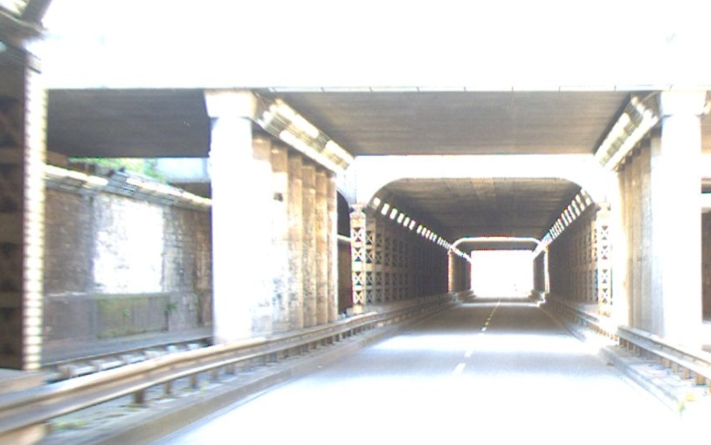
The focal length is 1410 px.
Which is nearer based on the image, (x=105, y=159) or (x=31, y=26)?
(x=31, y=26)

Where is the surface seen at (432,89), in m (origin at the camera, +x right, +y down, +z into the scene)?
(1.31, -2.15, 24.07)

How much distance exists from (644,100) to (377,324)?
22084 millimetres

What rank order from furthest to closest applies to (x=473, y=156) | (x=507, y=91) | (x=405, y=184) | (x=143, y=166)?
1. (x=405, y=184)
2. (x=143, y=166)
3. (x=473, y=156)
4. (x=507, y=91)

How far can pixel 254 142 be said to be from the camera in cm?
2654

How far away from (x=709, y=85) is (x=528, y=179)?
21.2m

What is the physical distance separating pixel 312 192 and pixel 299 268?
258 cm

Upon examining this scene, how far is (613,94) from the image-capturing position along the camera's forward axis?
24.7m

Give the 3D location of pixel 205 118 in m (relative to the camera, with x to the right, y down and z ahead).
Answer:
(-2.96, -1.99, 29.12)

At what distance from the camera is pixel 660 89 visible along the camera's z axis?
23670 millimetres

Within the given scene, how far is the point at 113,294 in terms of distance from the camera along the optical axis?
39.5 m

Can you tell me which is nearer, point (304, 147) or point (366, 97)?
point (366, 97)

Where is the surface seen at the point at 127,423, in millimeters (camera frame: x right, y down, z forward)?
(-2321, 1975, 14906)

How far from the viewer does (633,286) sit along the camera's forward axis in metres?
31.8

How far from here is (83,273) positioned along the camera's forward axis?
122 ft

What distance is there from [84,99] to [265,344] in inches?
215

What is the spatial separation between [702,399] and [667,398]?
1503mm

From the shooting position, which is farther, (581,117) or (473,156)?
(473,156)

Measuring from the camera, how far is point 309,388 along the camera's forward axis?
72.7 ft

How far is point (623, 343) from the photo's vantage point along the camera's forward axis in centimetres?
3168

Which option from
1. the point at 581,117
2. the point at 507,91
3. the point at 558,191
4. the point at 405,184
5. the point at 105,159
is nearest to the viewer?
the point at 507,91

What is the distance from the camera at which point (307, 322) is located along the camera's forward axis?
107 ft

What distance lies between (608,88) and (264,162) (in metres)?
6.74
